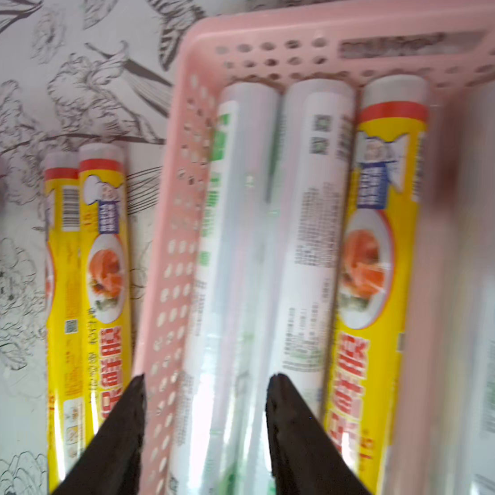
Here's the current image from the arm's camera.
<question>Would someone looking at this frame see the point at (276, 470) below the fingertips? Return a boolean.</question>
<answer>True.</answer>
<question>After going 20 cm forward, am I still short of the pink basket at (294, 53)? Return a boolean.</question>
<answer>false</answer>
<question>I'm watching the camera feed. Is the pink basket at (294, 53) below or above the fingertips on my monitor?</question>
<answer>In the image, the pink basket at (294, 53) is above the fingertips.</answer>
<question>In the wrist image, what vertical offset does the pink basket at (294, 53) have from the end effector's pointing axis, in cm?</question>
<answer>Go 9.2 cm up.</answer>
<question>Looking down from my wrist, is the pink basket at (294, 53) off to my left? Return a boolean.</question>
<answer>false</answer>
